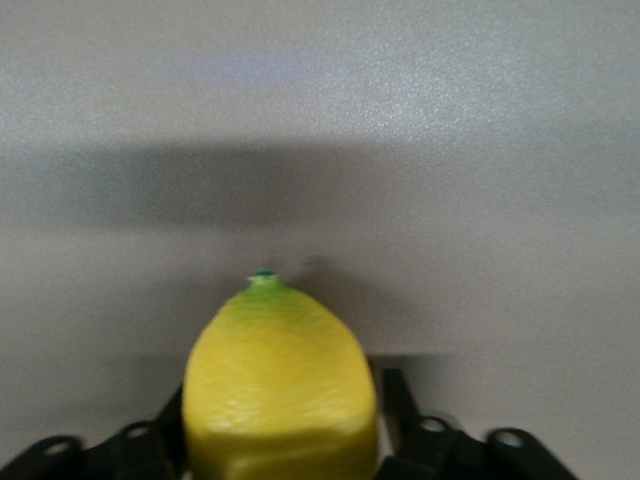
I want to know how far the lemon located at (280, 390) is from the camera. In inches, please. Return JSON.
=> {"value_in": 4.0}
I want to know how far point (520, 73) is from the camera. In inches, please. Return JSON.
=> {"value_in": 4.8}
I want to know how far point (304, 189) is from the camera. In inches, please. Return JSON.
=> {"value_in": 5.3}
I want to know how far point (227, 238) is from the camera. In inches, please. Return JSON.
=> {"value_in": 5.5}
I want to know how far point (152, 107) is from the camera. In inches, please. Return JSON.
=> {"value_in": 5.1}
I want to know how far point (216, 158) is from the camera. In inches, please. Return JSON.
=> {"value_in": 5.2}
how far between the lemon located at (280, 390) and point (216, 158)
In inches, please. Return JSON.
=> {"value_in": 3.1}
